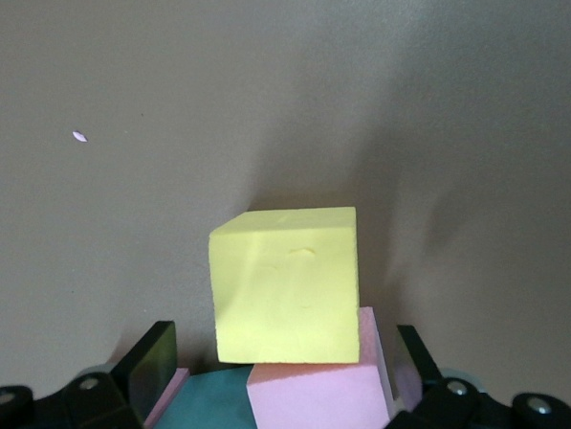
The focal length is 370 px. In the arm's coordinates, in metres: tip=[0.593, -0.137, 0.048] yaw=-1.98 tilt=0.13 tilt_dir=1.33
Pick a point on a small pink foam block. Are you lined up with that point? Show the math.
Small pink foam block: pixel (316, 395)
Spot straight below the gripper: (285, 343)
Error right in the picture ≈ 0.014 m
Error up in the picture ≈ -0.021 m
Picture right, in the arm's axes = (cos(yaw), sin(yaw)) = (cos(-1.98), sin(-1.98)) = (-0.398, -0.917)
Picture up, in the arm's axes = (-sin(yaw), cos(yaw)) = (0.917, -0.398)
Move = error right × picture right + error up × picture up = 0.014 × (-0.398, -0.917) + (-0.021) × (0.917, -0.398) = (-0.025, -0.004) m
New position = tip + move = (0.593, -0.137) + (-0.025, -0.004) = (0.568, -0.141) m
Length of the move = √((-0.025)² + (-0.004)²) = 0.025 m
Lined up (within 0.02 m)? 0.025 ≥ 0.02, so no
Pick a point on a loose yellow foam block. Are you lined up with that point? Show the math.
Loose yellow foam block: pixel (285, 285)
Spot straight below the gripper: (285, 343)
Error right in the picture ≈ 0.002 m
Error up in the picture ≈ 0.028 m
Picture right, in the arm's axes = (cos(yaw), sin(yaw)) = (cos(-1.98), sin(-1.98)) = (-0.398, -0.917)
Picture up, in the arm's axes = (-sin(yaw), cos(yaw)) = (0.917, -0.398)
Move = error right × picture right + error up × picture up = 0.002 × (-0.398, -0.917) + 0.028 × (0.917, -0.398) = (0.025, -0.013) m
New position = tip + move = (0.593, -0.137) + (0.025, -0.013) = (0.618, -0.150) m
Length of the move = √(0.025² + (-0.013)²) = 0.028 m
Lined up (within 0.02 m)? 0.028 ≥ 0.02, so no
